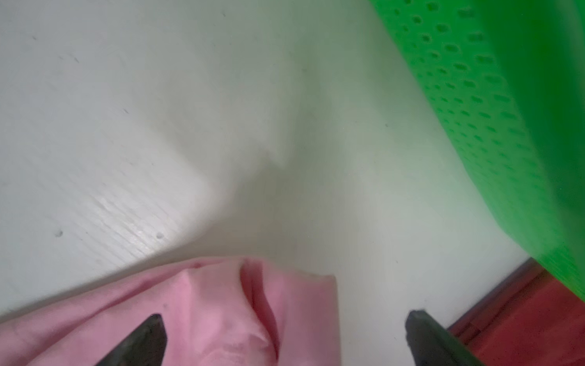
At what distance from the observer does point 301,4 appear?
12.1 centimetres

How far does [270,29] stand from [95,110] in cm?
8.6

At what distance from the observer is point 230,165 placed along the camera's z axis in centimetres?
13.8

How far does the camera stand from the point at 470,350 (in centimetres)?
22.2

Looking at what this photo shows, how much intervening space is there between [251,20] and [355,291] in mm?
172

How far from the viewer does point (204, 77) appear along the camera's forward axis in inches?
4.77

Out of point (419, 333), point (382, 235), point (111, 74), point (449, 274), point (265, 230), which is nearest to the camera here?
point (419, 333)

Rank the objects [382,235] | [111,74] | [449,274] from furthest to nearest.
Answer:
[449,274], [382,235], [111,74]

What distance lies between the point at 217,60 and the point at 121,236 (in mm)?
97

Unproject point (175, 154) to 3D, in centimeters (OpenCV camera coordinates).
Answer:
(-5.8, -1.3, 12.9)

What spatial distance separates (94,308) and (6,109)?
96 millimetres

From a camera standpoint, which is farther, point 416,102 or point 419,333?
point 416,102

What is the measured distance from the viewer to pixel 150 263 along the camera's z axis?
14.5cm

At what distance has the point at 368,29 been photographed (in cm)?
13.3

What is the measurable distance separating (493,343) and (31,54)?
1.143 feet

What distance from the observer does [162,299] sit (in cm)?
13.6

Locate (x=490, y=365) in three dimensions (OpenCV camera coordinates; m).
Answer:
(0.174, 0.150, 0.236)

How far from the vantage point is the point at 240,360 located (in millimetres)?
143

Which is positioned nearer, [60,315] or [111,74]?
[111,74]

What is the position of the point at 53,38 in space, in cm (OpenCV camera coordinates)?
(-9.6, -5.5, 10.3)

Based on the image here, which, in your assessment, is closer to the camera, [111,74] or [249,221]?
[111,74]

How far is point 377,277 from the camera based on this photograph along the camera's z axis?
0.191m

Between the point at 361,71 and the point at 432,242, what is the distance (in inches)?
5.06
